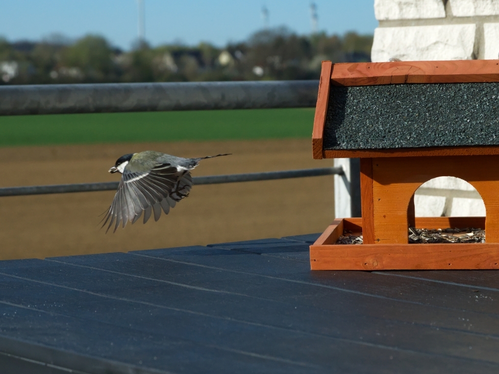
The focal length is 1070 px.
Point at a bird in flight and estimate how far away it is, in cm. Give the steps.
Position in the image: (149, 186)
Endpoints: (103, 219), (230, 154)
Size in pixels = sqrt((230 - 103)^2 + (219 - 154)^2) = 143 px
Actual size: about 18.1 cm
Depth = focal length * actual size / size in pixels = 1070 * 18.1 / 143 = 135.4 cm
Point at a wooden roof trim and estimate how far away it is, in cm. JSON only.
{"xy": [447, 71], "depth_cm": 121.8}
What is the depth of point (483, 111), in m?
1.19
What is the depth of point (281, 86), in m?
1.54
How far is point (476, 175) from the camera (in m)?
1.22
